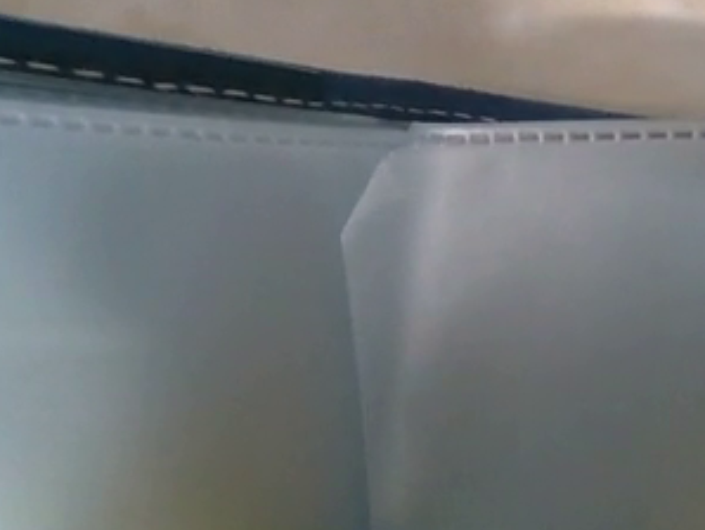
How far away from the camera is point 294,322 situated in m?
0.11

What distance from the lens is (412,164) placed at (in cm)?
10.4

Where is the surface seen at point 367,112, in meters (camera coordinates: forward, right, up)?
(0.110, 0.002, 0.018)

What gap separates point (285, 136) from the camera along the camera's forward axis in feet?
0.35

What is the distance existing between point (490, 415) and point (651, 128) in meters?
0.04

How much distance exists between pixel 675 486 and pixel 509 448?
0.02 metres

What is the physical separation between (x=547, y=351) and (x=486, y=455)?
14 mm

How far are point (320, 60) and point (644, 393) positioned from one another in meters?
0.06

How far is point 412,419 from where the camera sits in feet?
0.35

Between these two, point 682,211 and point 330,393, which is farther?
point 330,393

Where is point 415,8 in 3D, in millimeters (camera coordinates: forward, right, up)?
(108, 7, 30)

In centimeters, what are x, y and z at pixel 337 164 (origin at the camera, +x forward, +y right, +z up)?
(10.6, -0.1, 1.1)

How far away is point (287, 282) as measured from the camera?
107mm

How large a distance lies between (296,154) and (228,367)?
0.082ft

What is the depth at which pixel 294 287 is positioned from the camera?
0.11 m

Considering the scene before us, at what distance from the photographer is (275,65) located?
0.12 m

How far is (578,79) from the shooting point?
9.6cm

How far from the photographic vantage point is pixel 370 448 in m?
0.11
